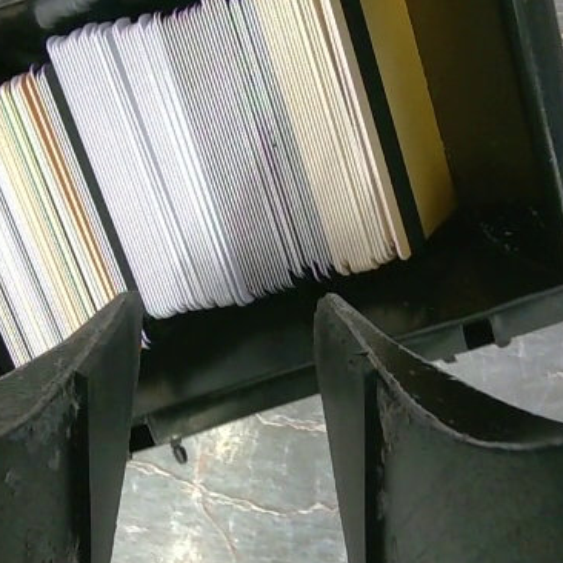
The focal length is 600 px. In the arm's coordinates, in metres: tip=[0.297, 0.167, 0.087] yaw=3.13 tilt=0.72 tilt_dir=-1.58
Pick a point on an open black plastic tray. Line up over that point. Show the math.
Open black plastic tray: pixel (545, 157)
Where the gripper would land: (226, 278)
Gap right in the picture ≈ 0.075 m
Gap up in the picture ≈ 0.036 m
Picture right, in the arm's axes = (cos(yaw), sin(yaw)) = (cos(3.13), sin(3.13)) = (-1.000, 0.012)
Picture up, in the arm's axes = (-sin(yaw), cos(yaw)) = (-0.012, -1.000)
Move = gap right × picture right + gap up × picture up = 0.075 × (-1.000, 0.012) + 0.036 × (-0.012, -1.000) = (-0.075, -0.035) m
Goal = tip + move = (0.297, 0.167) + (-0.075, -0.035) = (0.222, 0.132) m
Distance to move = √((-0.075)² + (-0.035)²) = 0.083 m
Lined up to begin with (within 0.02 m)? 0.083 ≥ 0.02, so no
